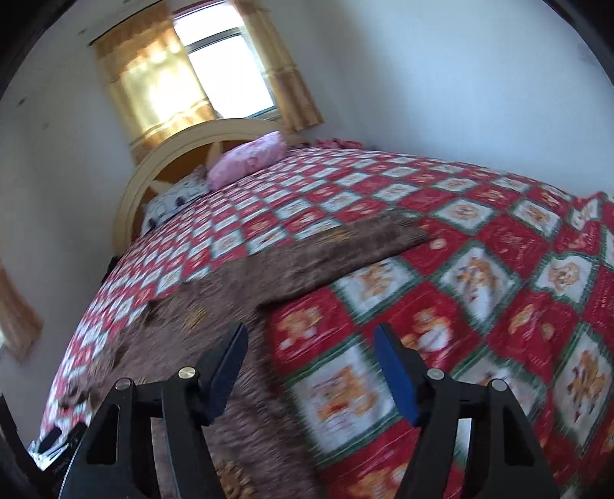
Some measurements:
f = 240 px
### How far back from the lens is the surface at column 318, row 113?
161 cm

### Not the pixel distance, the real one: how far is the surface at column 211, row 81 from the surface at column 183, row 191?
98 cm

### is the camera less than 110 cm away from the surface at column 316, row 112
no

